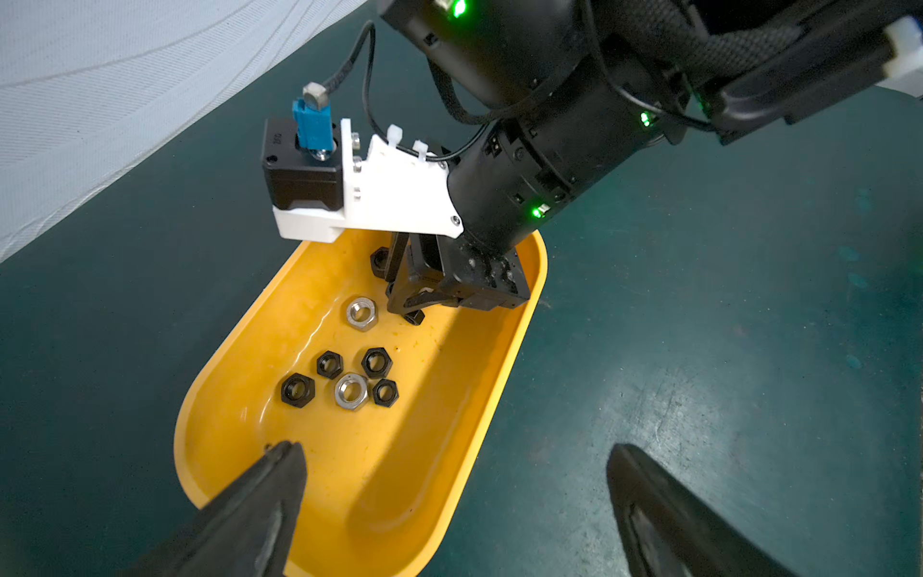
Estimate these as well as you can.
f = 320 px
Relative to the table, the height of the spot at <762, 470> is 0.0 centimeters.
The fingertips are 15.8 centimeters off the table.
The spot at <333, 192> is 15.2 centimeters above the table.
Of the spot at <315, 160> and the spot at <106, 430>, the spot at <315, 160> is higher.
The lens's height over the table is 26.6 centimeters.
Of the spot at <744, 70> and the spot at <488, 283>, the spot at <488, 283> is lower.
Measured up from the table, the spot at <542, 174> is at 15.5 centimeters.
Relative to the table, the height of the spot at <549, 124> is 17.3 centimeters.
